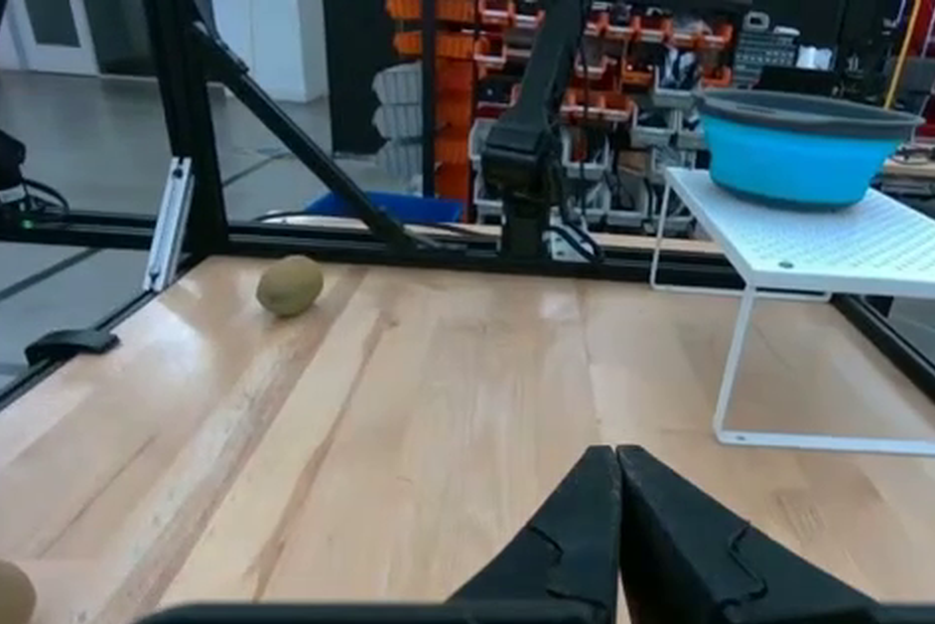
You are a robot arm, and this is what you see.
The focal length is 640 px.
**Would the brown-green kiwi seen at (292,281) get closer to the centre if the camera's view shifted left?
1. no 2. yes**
2.

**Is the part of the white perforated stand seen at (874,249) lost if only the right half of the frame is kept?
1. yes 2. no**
2.

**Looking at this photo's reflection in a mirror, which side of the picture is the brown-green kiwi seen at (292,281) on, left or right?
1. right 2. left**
1.

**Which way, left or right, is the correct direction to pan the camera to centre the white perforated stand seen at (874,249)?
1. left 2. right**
2.

